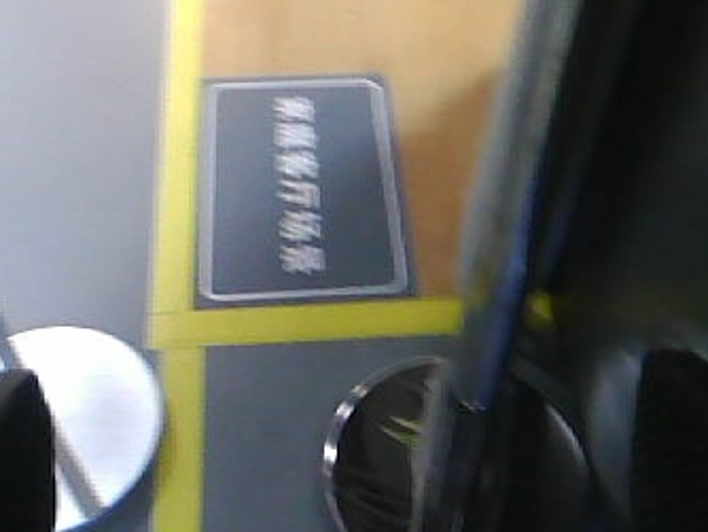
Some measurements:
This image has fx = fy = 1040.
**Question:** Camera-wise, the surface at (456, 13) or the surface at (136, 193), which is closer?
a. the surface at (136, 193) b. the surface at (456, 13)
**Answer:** a

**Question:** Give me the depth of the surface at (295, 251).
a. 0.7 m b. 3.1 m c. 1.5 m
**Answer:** c

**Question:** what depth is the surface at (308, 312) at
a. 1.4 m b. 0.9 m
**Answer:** a

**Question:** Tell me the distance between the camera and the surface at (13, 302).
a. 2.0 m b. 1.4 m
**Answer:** b

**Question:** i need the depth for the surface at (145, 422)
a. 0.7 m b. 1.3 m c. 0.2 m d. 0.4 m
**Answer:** b

